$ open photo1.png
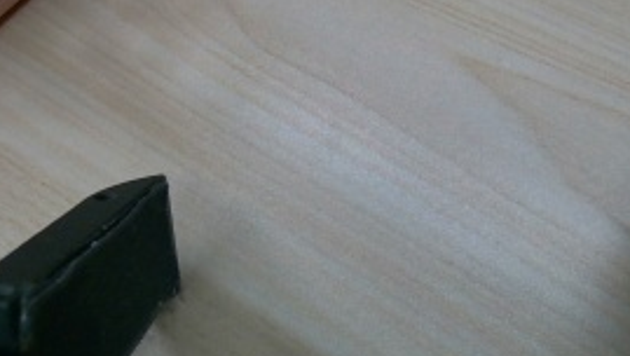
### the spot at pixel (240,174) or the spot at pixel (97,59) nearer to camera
the spot at pixel (240,174)

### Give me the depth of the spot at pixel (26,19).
0.169 m

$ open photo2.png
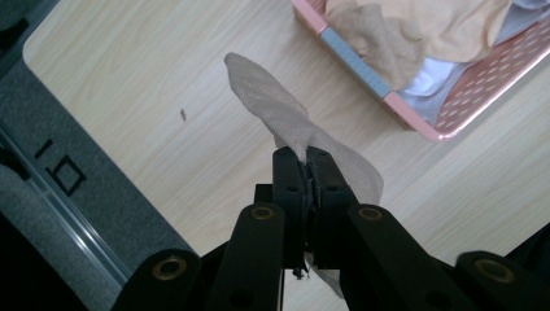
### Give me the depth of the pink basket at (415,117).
0.242 m

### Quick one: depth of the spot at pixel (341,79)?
0.328 m

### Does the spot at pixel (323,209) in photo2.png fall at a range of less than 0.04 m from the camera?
nope

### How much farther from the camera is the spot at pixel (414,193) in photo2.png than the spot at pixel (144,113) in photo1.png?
0.181 m

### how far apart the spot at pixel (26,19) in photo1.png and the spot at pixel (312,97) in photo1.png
0.097 m

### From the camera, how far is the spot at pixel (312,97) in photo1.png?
0.141 m

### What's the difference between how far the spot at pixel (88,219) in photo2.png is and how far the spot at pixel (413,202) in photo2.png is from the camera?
0.760 m

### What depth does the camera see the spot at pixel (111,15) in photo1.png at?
0.164 m

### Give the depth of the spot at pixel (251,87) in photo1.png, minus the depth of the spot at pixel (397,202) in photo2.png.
-0.186 m

